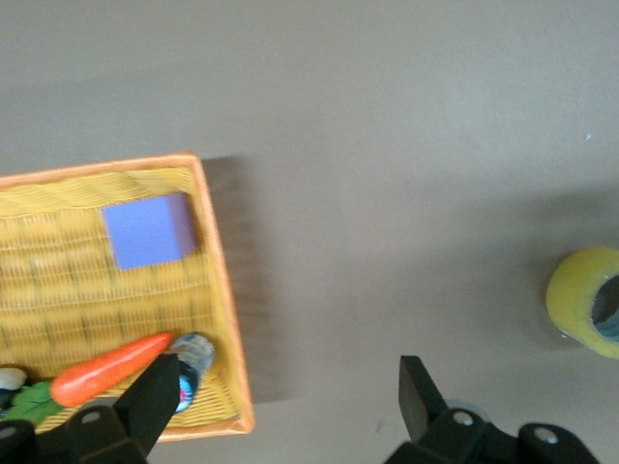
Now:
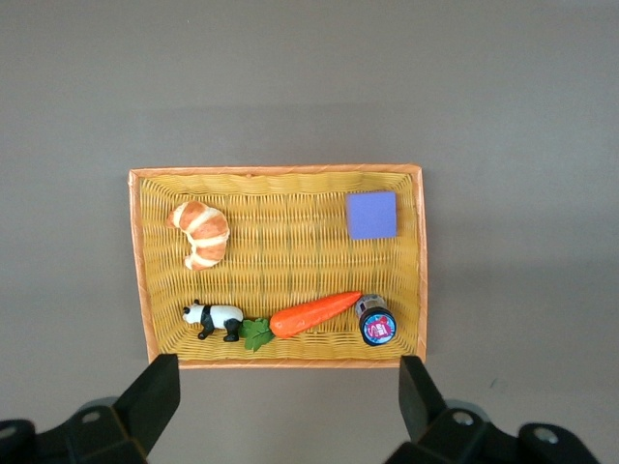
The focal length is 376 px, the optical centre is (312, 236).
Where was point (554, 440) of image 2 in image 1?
on the gripper
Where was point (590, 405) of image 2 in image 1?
hidden
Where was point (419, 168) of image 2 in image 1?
[194, 158]
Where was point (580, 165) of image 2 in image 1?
[456, 124]
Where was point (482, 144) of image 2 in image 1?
[312, 110]
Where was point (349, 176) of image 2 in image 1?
[111, 179]
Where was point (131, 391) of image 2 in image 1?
on the gripper
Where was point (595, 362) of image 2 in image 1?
[508, 384]
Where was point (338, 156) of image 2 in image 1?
[116, 150]
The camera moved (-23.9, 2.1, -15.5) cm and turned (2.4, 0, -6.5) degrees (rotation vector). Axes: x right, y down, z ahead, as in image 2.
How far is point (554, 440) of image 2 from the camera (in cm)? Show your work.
Match in image 1: it moves with the camera, so can't triangulate
Estimated depth: about 9.2 cm
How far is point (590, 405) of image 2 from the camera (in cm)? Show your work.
Match in image 1: hidden, so can't triangulate
Estimated depth: about 60.4 cm
